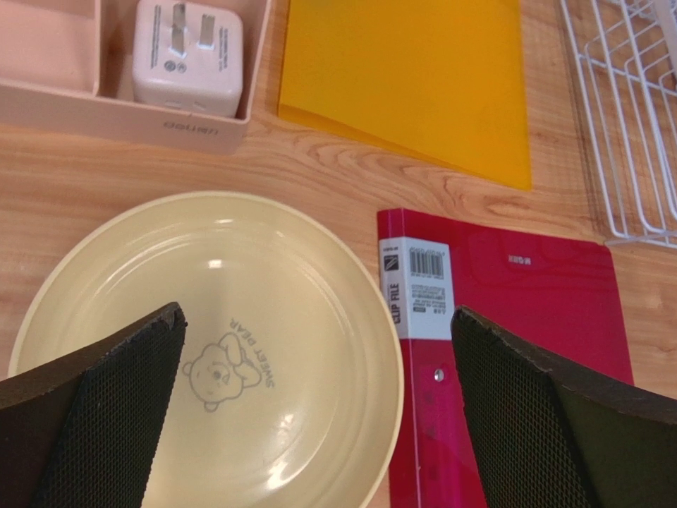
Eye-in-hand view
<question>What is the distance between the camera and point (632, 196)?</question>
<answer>Approx. 47 centimetres.</answer>
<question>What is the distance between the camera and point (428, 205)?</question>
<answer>Approx. 36 centimetres.</answer>
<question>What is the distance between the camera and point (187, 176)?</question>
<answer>Approx. 29 centimetres.</answer>
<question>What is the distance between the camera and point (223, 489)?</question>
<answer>Approx. 24 centimetres.</answer>
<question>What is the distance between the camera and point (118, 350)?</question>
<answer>Approx. 10 centimetres.</answer>
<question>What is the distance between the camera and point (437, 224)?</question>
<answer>Approx. 35 centimetres.</answer>
